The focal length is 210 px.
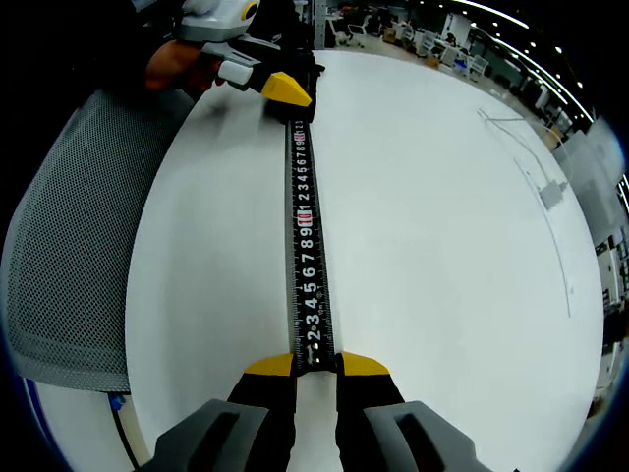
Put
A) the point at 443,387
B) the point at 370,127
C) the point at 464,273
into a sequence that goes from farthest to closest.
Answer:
the point at 370,127
the point at 464,273
the point at 443,387

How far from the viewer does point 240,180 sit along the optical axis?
0.562 feet

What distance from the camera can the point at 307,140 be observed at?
180 millimetres

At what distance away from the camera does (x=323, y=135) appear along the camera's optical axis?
0.195m

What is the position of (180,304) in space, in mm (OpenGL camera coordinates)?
(-103, -41, -131)

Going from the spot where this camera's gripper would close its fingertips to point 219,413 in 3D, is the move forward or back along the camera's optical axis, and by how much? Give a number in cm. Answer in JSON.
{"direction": "back", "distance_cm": 7.9}

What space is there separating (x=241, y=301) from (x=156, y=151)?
9.49 inches

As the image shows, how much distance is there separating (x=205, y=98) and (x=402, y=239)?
35.8cm

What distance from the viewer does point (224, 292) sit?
0.136 m

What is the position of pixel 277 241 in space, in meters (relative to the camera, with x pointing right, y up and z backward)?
(-0.028, 0.007, -0.151)

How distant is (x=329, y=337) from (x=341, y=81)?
0.357 m

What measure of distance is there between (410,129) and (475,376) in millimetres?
278

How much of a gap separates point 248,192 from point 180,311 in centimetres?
11.2

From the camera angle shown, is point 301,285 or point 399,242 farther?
point 399,242

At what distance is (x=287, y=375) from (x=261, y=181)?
0.151 meters

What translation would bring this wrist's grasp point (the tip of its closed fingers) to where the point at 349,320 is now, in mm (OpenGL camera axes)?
(18, 15, -7)

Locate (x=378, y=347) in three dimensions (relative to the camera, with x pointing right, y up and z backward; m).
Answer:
(0.042, -0.066, -0.126)

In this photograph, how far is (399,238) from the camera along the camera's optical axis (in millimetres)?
155

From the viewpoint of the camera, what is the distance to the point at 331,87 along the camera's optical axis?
0.796 ft

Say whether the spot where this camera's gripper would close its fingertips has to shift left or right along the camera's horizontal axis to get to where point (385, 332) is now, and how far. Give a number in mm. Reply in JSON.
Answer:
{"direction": "right", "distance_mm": 44}

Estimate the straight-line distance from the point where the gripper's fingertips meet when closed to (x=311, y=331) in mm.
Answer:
26

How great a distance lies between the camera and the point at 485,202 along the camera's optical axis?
0.177 meters

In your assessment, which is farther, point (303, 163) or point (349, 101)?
point (349, 101)

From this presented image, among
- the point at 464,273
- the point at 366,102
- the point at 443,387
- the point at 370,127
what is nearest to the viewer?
the point at 443,387

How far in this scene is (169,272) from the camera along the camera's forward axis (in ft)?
0.455

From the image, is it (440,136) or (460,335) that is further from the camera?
(440,136)

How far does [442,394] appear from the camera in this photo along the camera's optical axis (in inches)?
4.37
